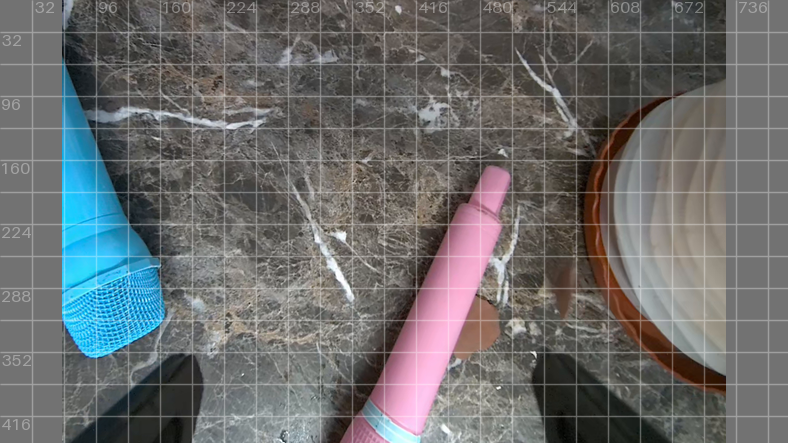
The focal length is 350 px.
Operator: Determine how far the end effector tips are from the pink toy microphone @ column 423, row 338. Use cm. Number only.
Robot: 13.3
